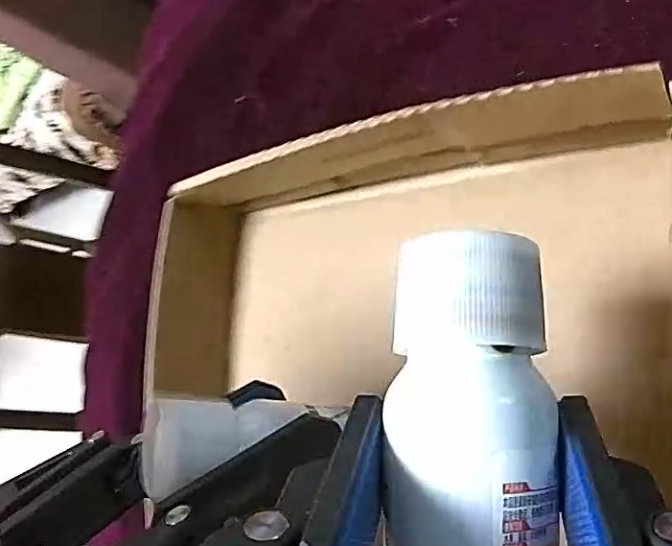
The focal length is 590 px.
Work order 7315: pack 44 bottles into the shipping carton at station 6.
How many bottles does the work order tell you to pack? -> 44 bottles
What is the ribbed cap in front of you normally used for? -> Closing and sealing a container
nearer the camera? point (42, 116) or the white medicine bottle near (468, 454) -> I'd say the white medicine bottle near (468, 454).
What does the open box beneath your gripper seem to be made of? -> Corrugated cardboard
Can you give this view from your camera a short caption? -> Gripper holding a white bottle over a box
